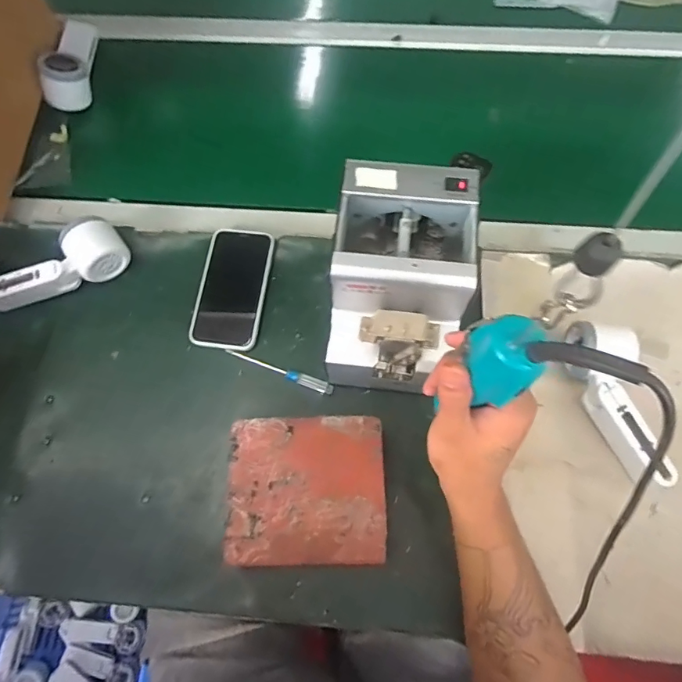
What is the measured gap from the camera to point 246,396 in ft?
1.665

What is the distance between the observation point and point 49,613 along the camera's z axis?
105.8 centimetres

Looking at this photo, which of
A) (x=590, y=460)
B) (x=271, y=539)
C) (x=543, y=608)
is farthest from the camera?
(x=590, y=460)

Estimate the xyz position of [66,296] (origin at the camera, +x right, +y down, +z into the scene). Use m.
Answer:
(-0.319, -0.051, 0.547)

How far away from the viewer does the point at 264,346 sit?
0.528 metres

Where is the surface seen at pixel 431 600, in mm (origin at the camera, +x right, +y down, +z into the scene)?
(88, 251, 458)

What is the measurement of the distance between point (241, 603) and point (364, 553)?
128 mm

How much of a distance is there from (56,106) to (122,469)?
48.1 centimetres

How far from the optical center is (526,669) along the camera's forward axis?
1.173 feet

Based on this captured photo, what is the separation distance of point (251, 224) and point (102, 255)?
0.172 metres

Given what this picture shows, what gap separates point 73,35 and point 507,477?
32.83 inches

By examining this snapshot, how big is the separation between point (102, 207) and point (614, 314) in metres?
0.638

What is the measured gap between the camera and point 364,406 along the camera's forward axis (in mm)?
512

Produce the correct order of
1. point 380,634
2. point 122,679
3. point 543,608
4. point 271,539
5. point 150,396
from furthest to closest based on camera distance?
point 122,679, point 380,634, point 150,396, point 271,539, point 543,608

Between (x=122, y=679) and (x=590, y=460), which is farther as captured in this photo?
(x=122, y=679)

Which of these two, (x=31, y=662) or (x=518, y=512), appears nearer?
(x=518, y=512)

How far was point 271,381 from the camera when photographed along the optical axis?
510mm

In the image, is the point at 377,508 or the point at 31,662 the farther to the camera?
the point at 31,662

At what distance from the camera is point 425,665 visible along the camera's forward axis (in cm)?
54.4

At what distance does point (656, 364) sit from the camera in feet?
1.674

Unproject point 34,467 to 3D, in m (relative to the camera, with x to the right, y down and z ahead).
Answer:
(-0.317, 0.131, 0.488)

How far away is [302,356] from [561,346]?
32.5 centimetres

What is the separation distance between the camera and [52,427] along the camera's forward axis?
498 mm
